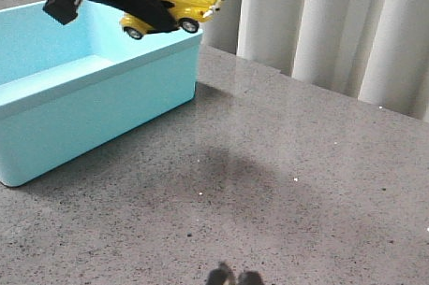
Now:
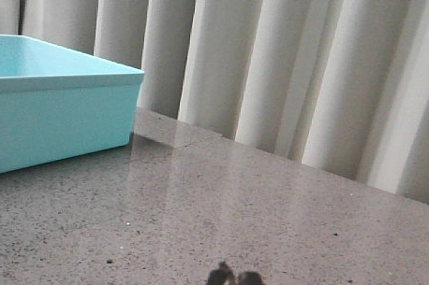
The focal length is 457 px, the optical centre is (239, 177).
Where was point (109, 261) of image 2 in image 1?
[189, 234]
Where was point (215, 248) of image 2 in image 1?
[274, 214]
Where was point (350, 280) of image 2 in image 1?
[392, 241]
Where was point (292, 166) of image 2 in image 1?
[349, 105]
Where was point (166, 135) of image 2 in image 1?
[226, 79]
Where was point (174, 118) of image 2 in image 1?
[233, 53]
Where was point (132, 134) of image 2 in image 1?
[196, 83]
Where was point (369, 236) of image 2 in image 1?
[416, 188]
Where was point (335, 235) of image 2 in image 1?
[384, 189]
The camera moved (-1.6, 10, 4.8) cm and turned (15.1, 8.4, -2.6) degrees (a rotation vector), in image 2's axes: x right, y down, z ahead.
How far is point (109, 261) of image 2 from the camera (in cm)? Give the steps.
Same point in image 1: (189, 234)
Lens distortion: small
With the camera's turn undone = (189, 234) rotated by (-15.1, -8.4, 2.6) degrees = (107, 363)
Disparity in y = 363 - 261 = 102 px
Pixels from centre = 363 - 177 = 186 px
Depth = (focal length * move down - pixels from centre * move ahead) / disparity = (457 * 10 - 186 * 4.8) / 102 = (4570 - 892.8) / 102 = 3677.2 / 102 = 36.1 cm
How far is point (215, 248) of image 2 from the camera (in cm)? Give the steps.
Same point in image 1: (274, 214)
Lens distortion: small
With the camera's turn undone = (274, 214) rotated by (-15.1, -8.4, 2.6) degrees = (202, 341)
Disparity in y = 341 - 248 = 93 px
Pixels from centre = 341 - 177 = 164 px
Depth = (focal length * move down - pixels from centre * move ahead) / disparity = (457 * 10 - 164 * 4.8) / 93 = (4570 - 787.2) / 93 = 3782.8 / 93 = 40.7 cm
